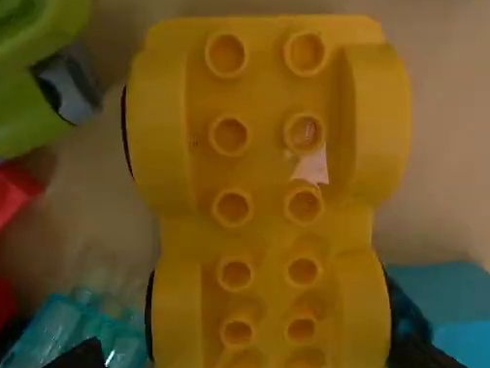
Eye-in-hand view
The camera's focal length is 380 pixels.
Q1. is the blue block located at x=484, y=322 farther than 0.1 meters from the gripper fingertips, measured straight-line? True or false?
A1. false

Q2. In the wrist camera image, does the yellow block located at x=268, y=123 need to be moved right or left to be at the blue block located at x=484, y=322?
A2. right

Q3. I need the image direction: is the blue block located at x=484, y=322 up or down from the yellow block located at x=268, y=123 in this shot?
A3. down

